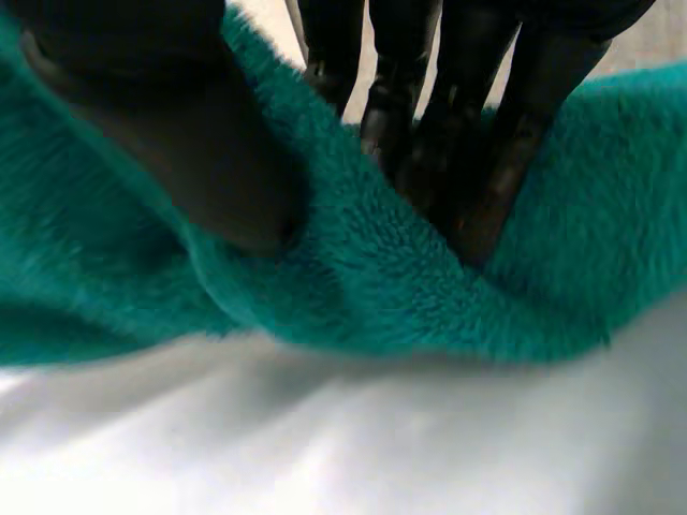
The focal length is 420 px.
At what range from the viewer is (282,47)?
78.7 centimetres

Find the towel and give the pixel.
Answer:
(377,278)

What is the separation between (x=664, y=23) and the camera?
465 mm

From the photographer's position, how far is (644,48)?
1.588 feet
